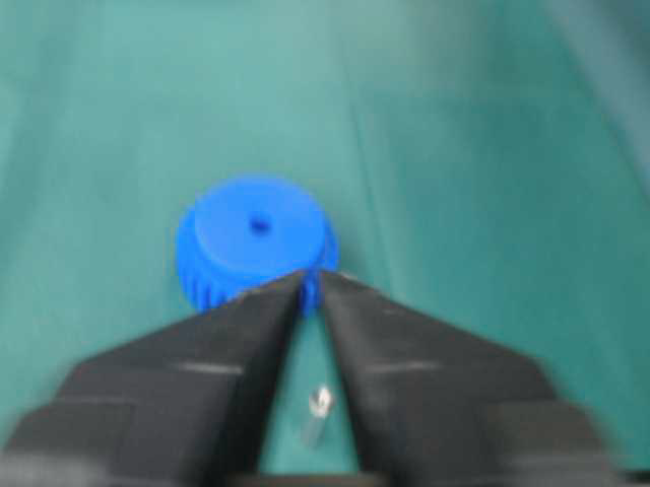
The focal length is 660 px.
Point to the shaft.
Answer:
(320, 411)

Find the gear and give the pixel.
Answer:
[255,255]

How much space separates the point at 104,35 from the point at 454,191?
0.884 feet

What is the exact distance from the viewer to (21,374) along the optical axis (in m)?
0.30

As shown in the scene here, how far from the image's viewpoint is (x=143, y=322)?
0.32 metres

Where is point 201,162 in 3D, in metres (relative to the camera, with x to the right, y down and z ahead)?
(-0.071, -0.054, 0.395)

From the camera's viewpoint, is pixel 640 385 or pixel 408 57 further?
pixel 408 57

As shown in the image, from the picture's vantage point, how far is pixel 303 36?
0.49m

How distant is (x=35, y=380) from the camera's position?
0.979 ft

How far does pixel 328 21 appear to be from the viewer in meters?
0.50

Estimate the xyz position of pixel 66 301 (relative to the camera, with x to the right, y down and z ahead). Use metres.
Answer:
(-0.125, 0.024, 0.324)

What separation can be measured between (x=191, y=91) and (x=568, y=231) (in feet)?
0.84

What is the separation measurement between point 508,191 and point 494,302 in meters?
0.09

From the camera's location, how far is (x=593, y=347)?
0.34m

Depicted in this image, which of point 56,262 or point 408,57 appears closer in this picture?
point 56,262

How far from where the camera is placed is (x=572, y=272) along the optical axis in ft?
1.21

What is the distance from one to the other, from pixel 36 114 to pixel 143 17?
0.12m

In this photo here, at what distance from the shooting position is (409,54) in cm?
48.7
